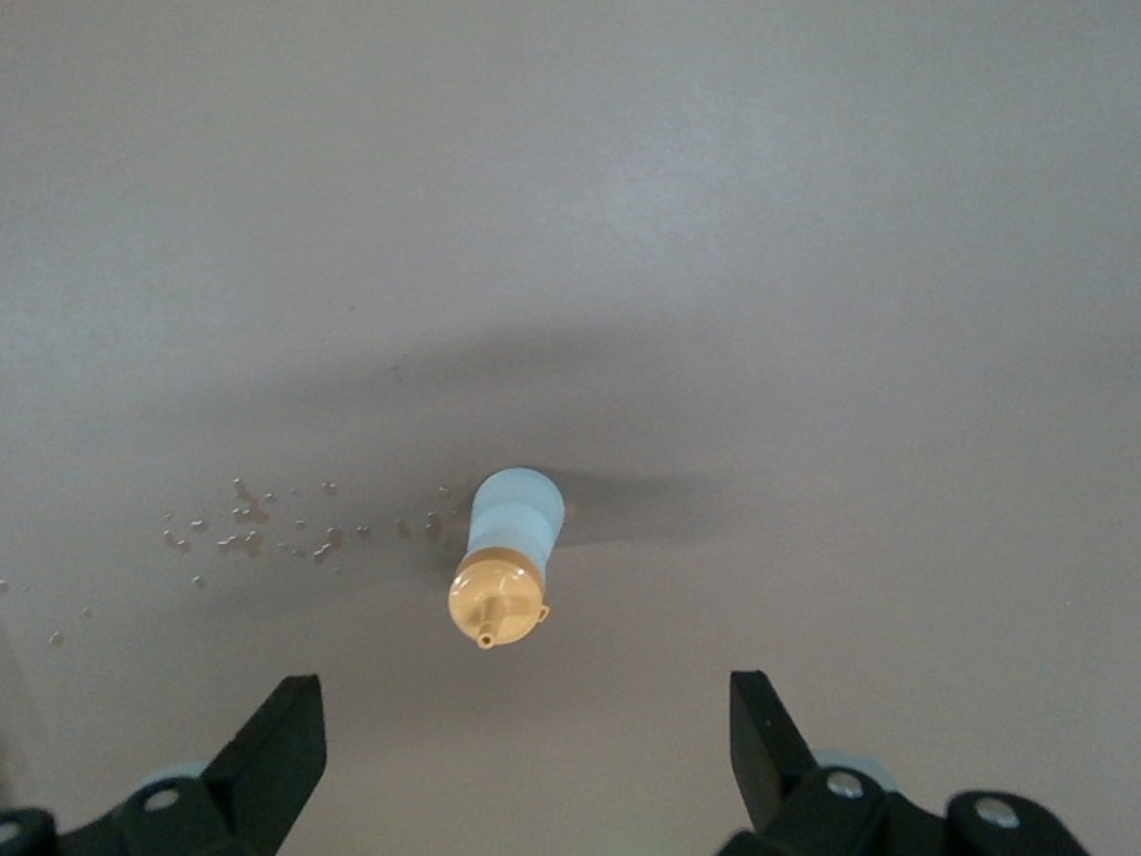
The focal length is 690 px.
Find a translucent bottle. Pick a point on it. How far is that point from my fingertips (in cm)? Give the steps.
Where the fingertips would meet: at (529, 682), depth: about 16.4 cm
Translucent bottle: at (496, 607), depth: about 38.5 cm
Forward = object depth - fingertip depth = 38.5 - 16.4 = 22.1 cm
Right of the fingertips: about -3.3 cm
Down from the fingertips: about 3.9 cm
Straight-line distance = sqrt(forward^2 + right^2 + down^2) = sqrt(22.1^2 + (-3.3)^2 + 3.9^2) = 22.7 cm
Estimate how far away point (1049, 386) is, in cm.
52.0
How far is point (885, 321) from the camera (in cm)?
51.1
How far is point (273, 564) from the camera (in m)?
0.560
